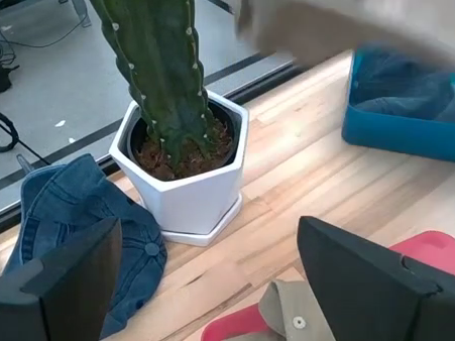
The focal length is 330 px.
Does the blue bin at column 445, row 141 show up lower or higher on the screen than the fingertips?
Higher
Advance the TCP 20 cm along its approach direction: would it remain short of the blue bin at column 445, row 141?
Yes
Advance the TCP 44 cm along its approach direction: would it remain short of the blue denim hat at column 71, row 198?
No
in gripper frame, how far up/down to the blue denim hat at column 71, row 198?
Down: 8.0 cm
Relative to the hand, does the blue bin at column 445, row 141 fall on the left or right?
Right
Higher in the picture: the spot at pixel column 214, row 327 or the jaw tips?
The jaw tips
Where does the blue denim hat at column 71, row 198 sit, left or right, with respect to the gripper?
Left
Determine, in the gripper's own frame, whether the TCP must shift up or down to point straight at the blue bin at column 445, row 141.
Down
